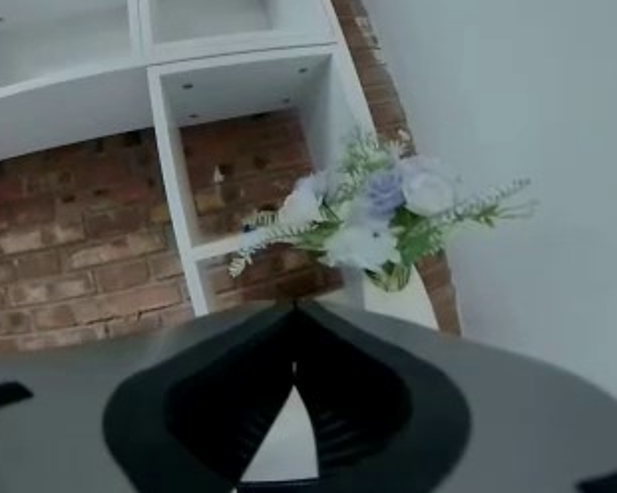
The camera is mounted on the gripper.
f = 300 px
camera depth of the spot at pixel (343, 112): 41.5 cm
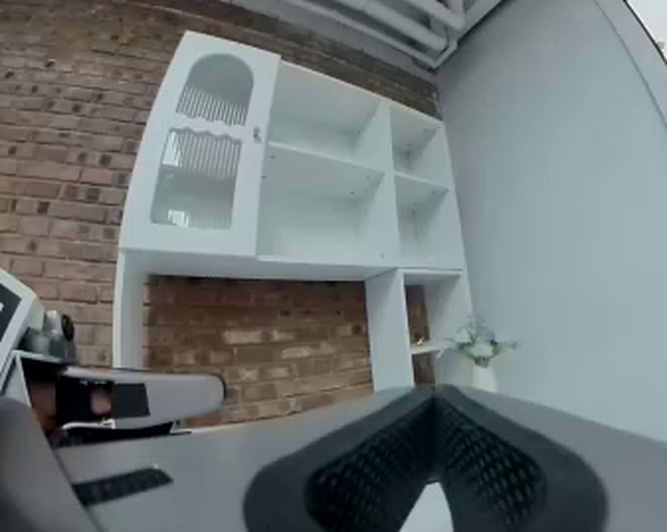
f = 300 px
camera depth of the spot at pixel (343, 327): 110.3 cm
